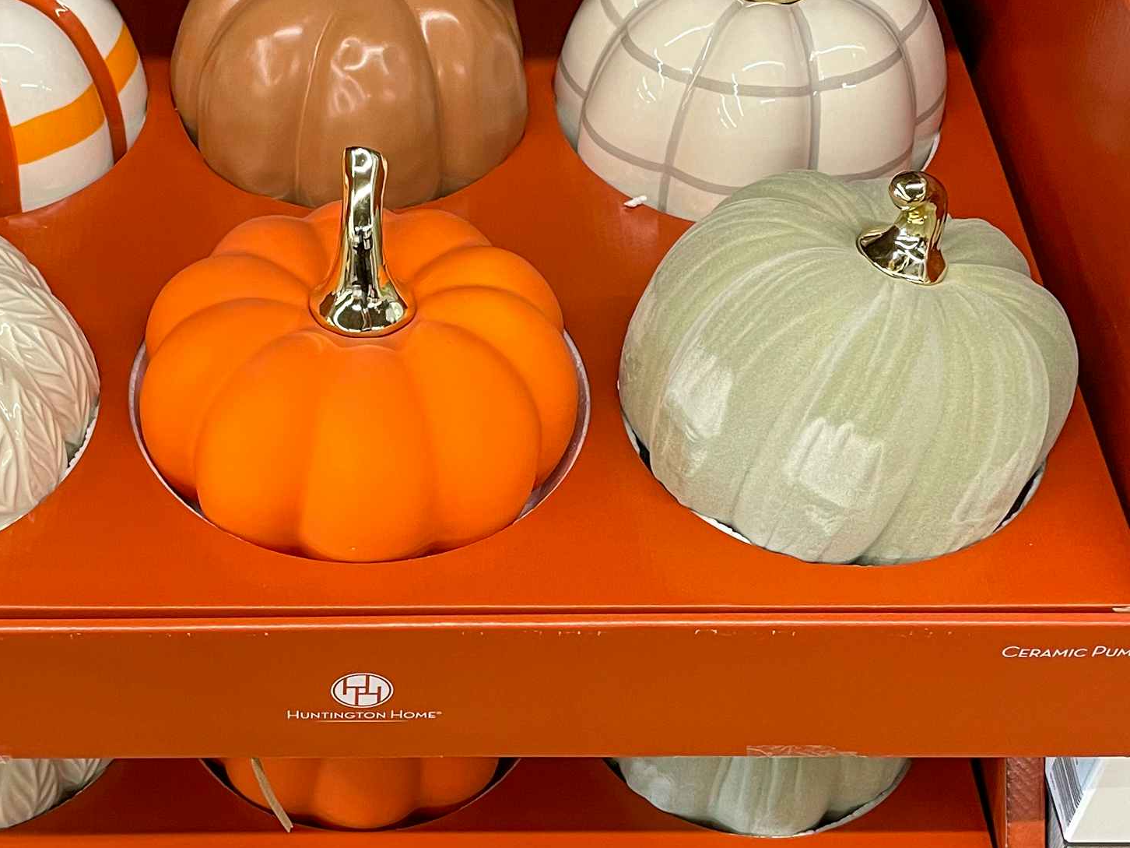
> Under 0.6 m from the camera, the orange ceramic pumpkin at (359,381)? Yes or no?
No.
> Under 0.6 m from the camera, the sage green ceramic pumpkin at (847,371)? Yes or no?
No.
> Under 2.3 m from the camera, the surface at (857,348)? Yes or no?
Yes.
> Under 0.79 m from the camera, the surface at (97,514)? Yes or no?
No.
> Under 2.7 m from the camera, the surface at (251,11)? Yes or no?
Yes.
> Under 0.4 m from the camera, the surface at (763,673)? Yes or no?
No.
